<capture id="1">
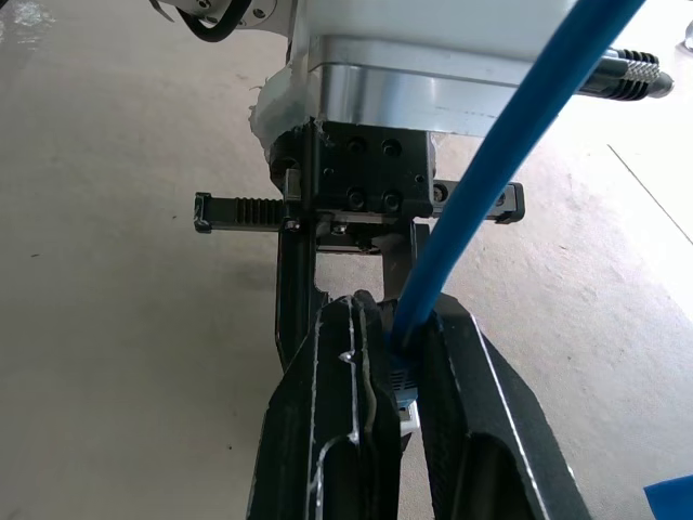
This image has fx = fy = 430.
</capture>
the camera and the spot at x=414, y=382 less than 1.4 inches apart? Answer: No
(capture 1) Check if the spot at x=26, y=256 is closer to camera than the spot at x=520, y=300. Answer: Yes
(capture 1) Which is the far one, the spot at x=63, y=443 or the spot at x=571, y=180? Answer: The spot at x=571, y=180
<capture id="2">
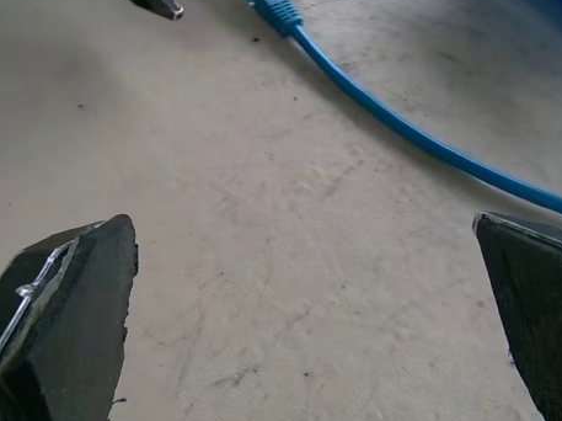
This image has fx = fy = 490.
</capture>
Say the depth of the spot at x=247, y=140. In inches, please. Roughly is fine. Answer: 7 inches
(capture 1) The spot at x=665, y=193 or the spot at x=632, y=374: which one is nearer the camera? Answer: The spot at x=632, y=374
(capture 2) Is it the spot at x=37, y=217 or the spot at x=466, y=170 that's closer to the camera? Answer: The spot at x=37, y=217
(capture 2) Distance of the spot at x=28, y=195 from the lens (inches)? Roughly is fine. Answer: 6 inches
